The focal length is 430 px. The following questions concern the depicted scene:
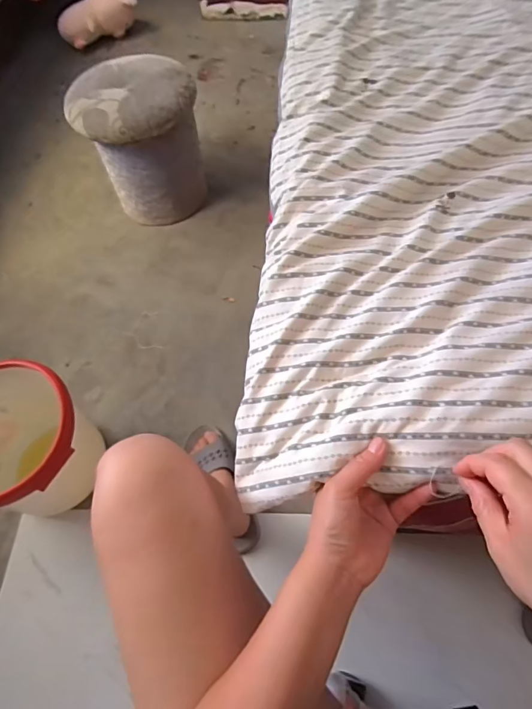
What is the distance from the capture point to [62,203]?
134.4 centimetres

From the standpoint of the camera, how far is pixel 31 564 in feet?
2.71

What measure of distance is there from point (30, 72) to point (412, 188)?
1805 millimetres

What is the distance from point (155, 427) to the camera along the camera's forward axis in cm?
95.9

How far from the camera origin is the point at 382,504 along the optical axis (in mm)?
389

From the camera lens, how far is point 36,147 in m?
1.49

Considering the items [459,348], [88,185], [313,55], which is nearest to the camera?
[459,348]

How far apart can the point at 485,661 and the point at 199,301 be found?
0.94m

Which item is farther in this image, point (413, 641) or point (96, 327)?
point (96, 327)

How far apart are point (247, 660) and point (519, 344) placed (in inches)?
13.96

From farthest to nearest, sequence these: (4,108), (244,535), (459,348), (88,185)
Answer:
(4,108) → (88,185) → (244,535) → (459,348)

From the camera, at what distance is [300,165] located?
56.6cm

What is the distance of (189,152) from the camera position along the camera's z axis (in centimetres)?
113.1

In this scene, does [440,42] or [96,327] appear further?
[96,327]

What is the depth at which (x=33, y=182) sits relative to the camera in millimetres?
1382

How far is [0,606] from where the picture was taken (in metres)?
0.80

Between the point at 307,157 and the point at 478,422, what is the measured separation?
397mm

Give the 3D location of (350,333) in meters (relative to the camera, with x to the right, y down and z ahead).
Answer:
(0.084, -0.021, 0.425)

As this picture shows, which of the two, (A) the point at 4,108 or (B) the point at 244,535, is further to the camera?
(A) the point at 4,108

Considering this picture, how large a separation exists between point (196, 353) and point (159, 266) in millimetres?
274

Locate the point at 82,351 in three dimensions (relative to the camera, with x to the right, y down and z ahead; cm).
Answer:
(-45.8, -0.8, 107.3)

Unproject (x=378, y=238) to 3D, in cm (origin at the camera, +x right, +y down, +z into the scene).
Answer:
(12.8, -13.1, 48.7)

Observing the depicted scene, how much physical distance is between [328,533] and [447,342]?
8.09 inches
